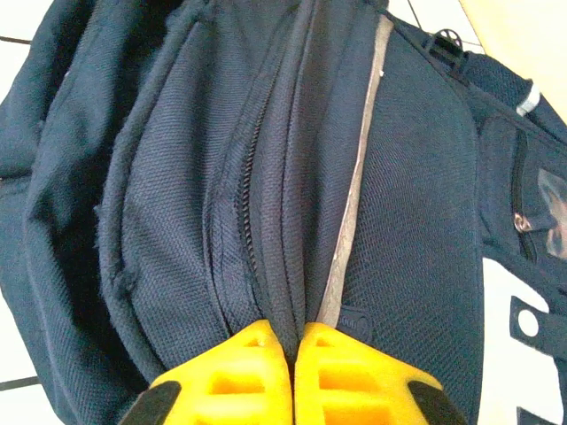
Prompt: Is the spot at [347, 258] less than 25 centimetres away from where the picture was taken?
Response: Yes.

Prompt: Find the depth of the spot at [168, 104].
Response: 12.0 centimetres.

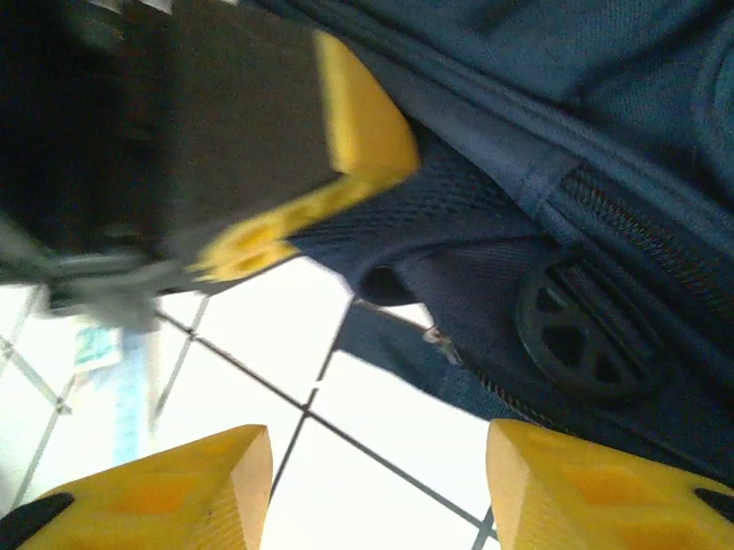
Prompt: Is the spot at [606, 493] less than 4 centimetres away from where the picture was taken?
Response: No.

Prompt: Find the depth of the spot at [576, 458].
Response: 7.2 centimetres.

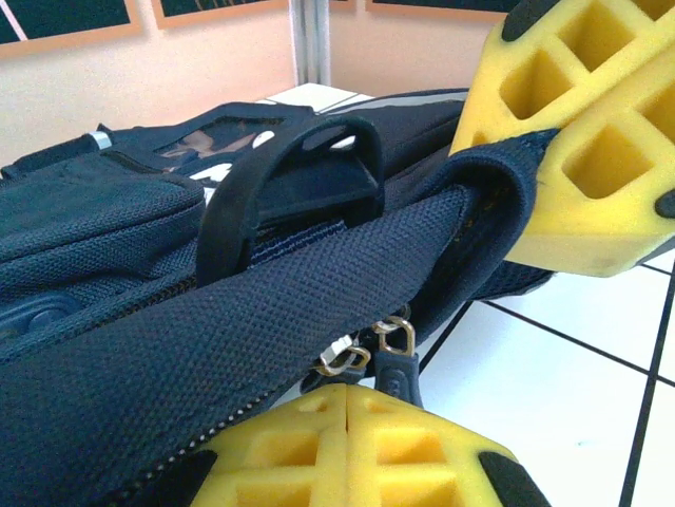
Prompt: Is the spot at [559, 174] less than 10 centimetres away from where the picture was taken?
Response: Yes.

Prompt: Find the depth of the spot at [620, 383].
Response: 21.4 centimetres.

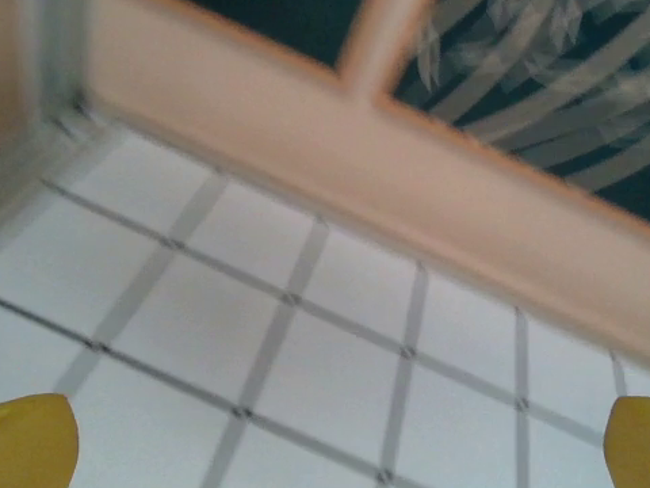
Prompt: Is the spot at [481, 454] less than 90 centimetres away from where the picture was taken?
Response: Yes.

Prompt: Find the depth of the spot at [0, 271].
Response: 34.9 centimetres.

